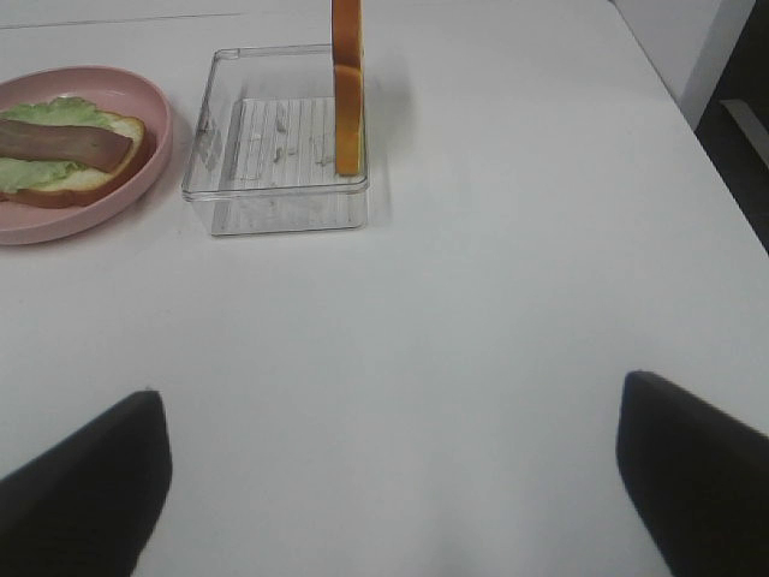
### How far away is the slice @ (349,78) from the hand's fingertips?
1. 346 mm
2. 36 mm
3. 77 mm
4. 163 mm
1

